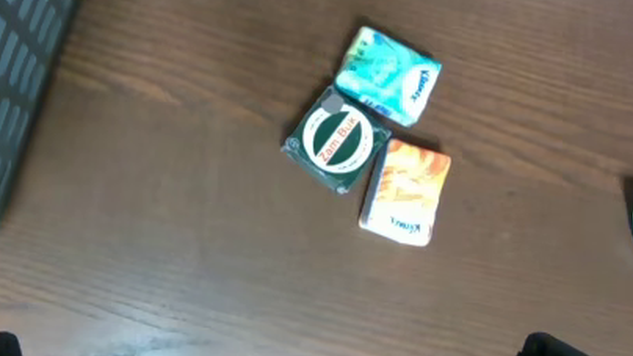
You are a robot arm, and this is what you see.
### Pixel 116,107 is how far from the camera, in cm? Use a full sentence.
From the viewpoint of this photo, pixel 116,107 is 40.1 centimeters away.

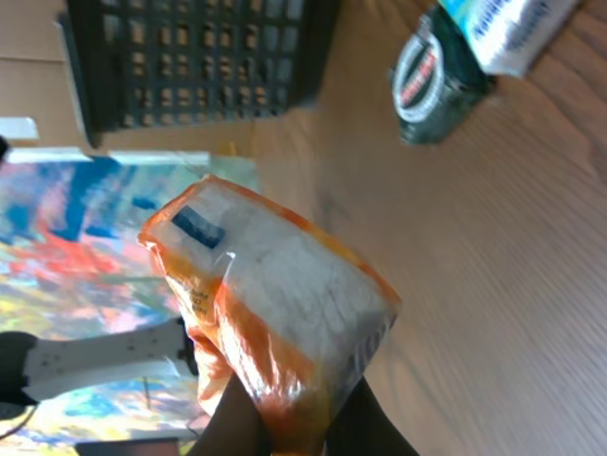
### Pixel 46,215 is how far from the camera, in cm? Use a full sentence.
From the viewpoint of this photo, pixel 46,215 is 100.3 centimeters away.

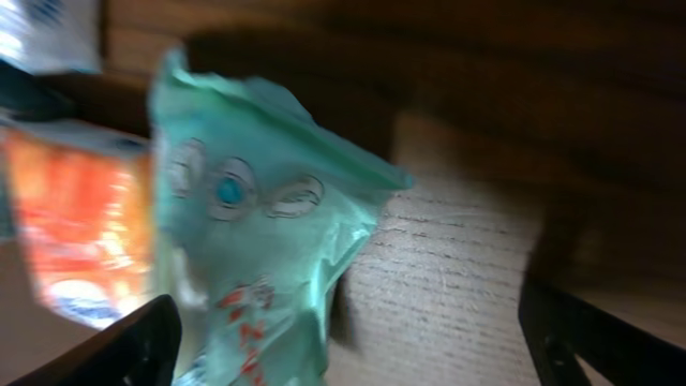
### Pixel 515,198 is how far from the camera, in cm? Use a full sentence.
From the viewpoint of this photo, pixel 515,198 is 9.1 centimeters away.

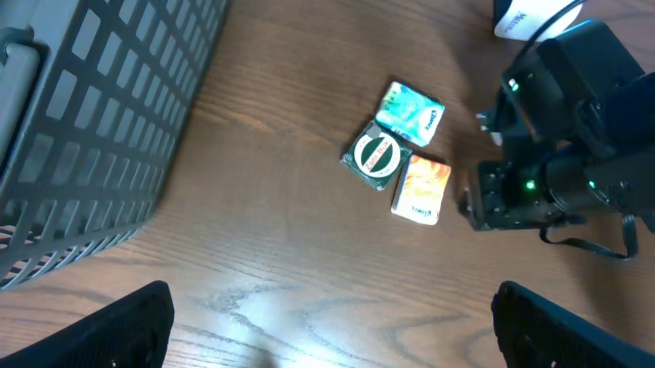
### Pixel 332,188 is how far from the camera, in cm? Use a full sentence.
From the viewpoint of this photo, pixel 332,188 is 41.9 centimeters away.

